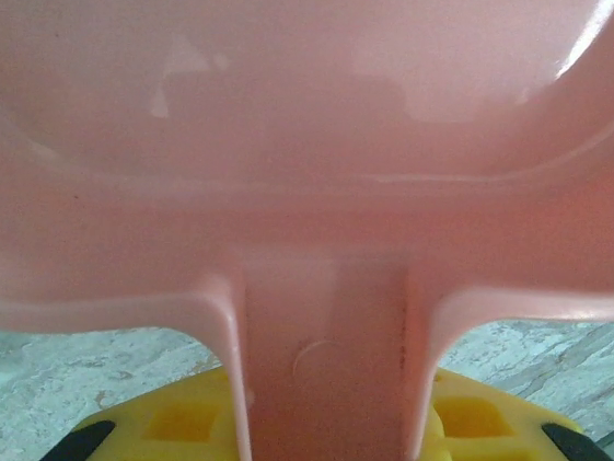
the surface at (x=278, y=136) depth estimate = 3.2 in
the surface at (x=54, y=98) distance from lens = 3.0 in
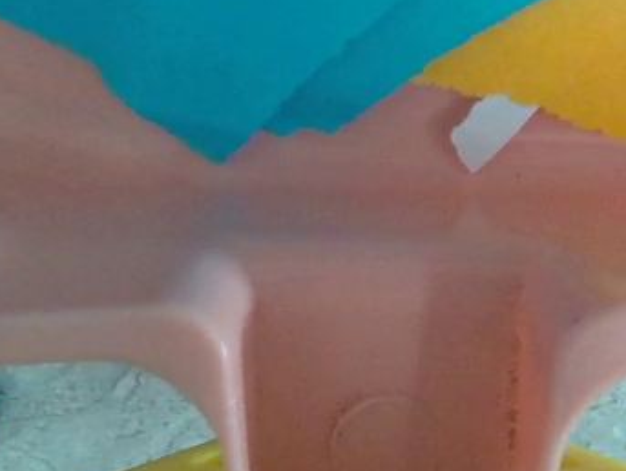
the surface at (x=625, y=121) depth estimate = 3.0 in
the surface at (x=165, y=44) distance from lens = 3.1 in
